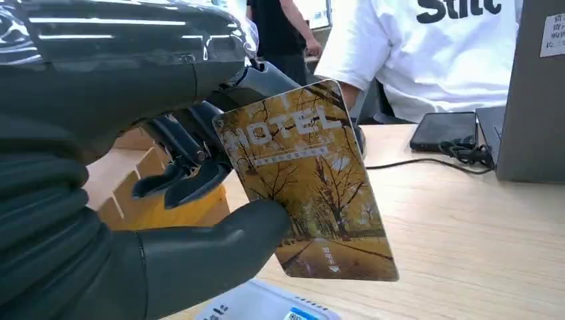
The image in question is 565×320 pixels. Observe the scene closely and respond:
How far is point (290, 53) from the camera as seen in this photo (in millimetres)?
1947

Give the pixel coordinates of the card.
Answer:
(308, 180)

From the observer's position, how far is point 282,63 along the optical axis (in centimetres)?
197.2

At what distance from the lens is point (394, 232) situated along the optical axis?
25.5 centimetres
